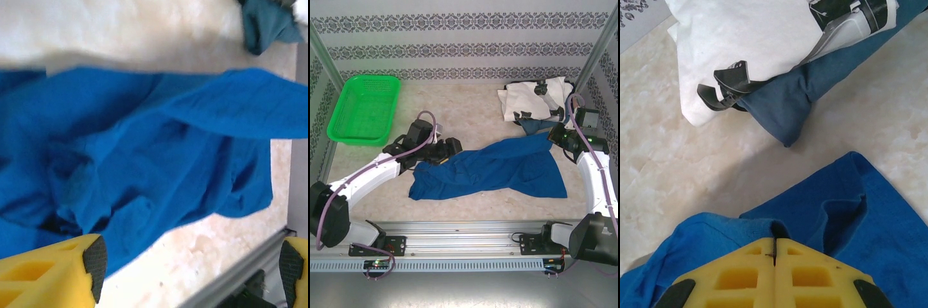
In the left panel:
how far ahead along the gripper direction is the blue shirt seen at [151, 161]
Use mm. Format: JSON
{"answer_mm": 168}
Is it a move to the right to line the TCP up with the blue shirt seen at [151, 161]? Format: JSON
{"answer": false}
